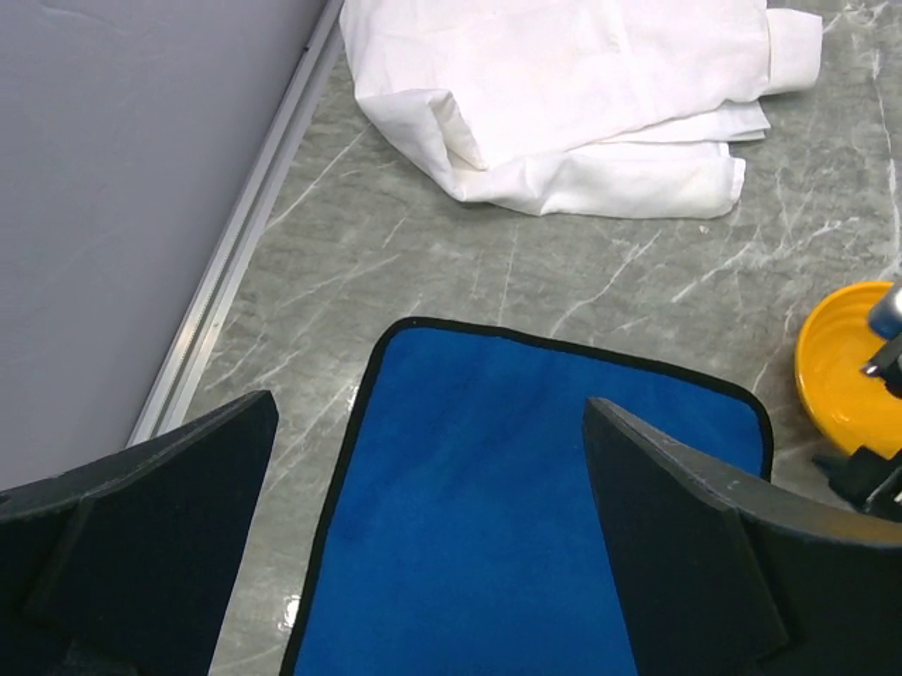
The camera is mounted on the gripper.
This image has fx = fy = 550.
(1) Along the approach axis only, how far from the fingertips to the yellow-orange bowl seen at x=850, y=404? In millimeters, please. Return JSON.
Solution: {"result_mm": 122}
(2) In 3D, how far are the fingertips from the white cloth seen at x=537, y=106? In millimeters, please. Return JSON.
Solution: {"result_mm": 355}
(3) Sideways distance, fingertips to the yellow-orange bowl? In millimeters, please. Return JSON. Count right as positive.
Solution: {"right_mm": 273}
